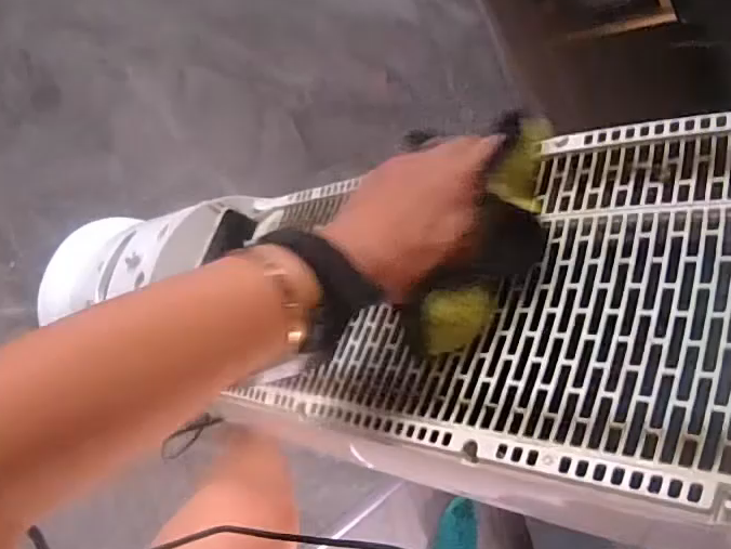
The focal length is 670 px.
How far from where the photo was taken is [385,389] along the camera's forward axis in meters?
0.398

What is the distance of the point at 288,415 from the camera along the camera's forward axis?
0.457 m

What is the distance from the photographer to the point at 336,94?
1.204 m

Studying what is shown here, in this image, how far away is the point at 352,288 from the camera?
31.3 cm

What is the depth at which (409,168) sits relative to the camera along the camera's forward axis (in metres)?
0.361

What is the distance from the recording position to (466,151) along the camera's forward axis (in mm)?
361

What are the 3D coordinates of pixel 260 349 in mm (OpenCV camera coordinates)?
(-46, 33, 289)

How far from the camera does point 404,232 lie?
1.091ft

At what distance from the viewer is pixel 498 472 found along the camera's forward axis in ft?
1.006

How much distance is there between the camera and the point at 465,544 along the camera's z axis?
1.347 m
